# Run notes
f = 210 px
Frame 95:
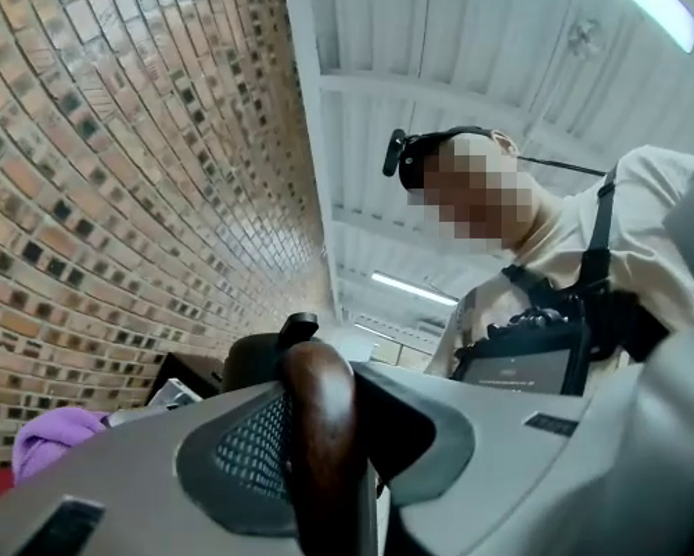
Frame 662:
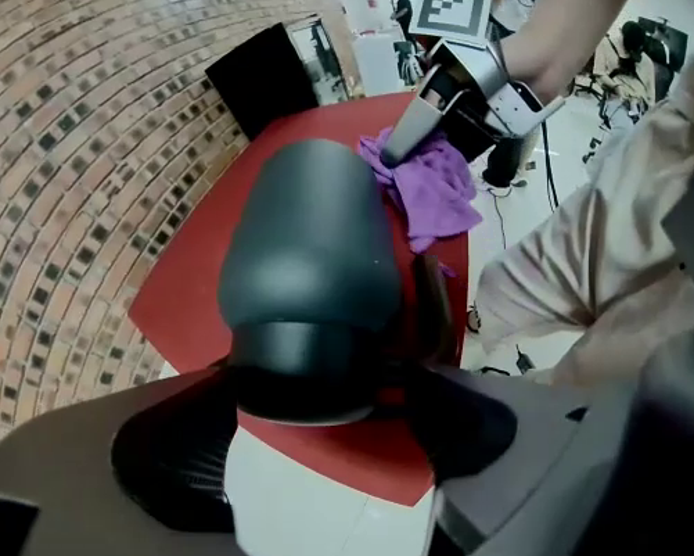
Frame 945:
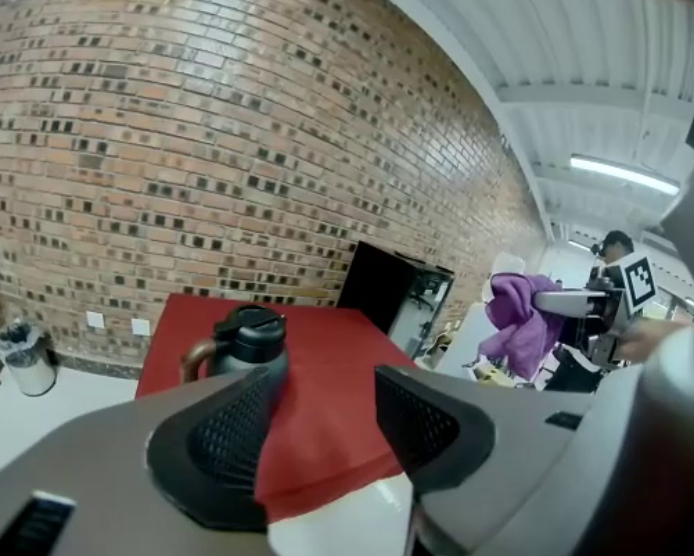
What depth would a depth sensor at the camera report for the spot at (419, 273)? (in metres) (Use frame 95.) roughly 3.17 meters
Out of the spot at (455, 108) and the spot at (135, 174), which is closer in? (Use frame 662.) the spot at (455, 108)
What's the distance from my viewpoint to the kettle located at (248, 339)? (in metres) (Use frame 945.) roughly 0.27 meters
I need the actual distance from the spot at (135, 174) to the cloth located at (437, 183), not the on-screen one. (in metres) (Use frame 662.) roughly 0.80 meters
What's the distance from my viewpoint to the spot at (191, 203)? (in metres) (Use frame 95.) roughly 0.58 meters
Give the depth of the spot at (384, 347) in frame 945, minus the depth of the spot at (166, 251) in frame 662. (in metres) 0.39 meters
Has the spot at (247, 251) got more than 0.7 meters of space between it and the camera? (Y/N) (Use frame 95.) Y
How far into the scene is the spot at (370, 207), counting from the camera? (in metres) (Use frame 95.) roughly 2.29 meters
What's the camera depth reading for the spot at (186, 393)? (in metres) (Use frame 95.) roughly 0.19 meters
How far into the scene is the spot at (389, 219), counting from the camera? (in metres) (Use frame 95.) roughly 2.37 meters
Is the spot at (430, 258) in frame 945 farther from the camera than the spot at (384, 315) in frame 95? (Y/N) N
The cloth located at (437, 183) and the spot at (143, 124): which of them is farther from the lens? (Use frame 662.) the spot at (143, 124)
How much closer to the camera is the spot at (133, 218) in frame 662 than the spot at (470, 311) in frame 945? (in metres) 1.16 meters
